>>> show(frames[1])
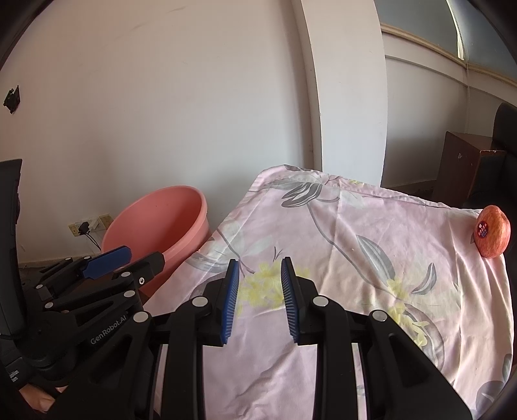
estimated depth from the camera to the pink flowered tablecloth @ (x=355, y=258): 23.0 cm
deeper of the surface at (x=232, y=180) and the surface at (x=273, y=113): The surface at (x=232, y=180)
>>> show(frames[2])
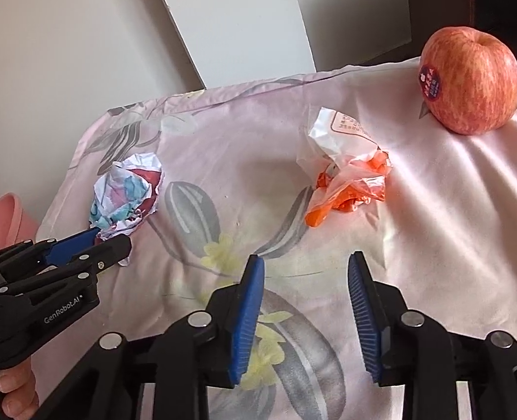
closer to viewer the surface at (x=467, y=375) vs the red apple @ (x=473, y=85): The surface at (x=467, y=375)
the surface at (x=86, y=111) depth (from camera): 64.9 cm
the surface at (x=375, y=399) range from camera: 11.9 cm
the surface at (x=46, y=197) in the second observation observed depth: 73.2 cm
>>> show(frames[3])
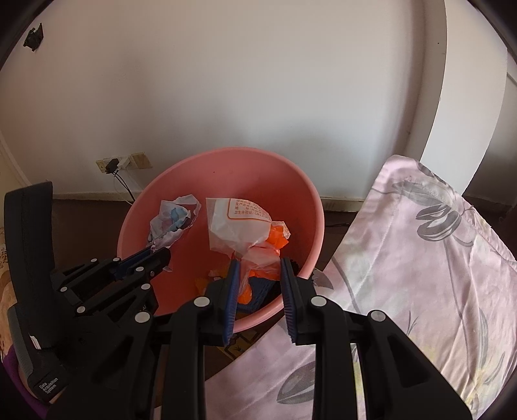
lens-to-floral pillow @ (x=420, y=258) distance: 15.9 cm
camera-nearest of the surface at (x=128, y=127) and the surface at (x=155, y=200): The surface at (x=155, y=200)
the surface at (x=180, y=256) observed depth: 29.6 cm
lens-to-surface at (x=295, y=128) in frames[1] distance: 67.0 cm
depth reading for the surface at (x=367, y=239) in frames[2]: 17.3 cm
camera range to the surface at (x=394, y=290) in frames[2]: 9.2 cm
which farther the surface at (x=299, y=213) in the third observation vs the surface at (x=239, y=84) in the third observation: The surface at (x=239, y=84) in the third observation
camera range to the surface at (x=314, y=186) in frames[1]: 35.2 cm
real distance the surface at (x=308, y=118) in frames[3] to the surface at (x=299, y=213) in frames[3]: 41.0 cm
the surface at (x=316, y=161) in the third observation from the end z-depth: 70.2 cm
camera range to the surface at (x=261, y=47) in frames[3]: 37.2 cm
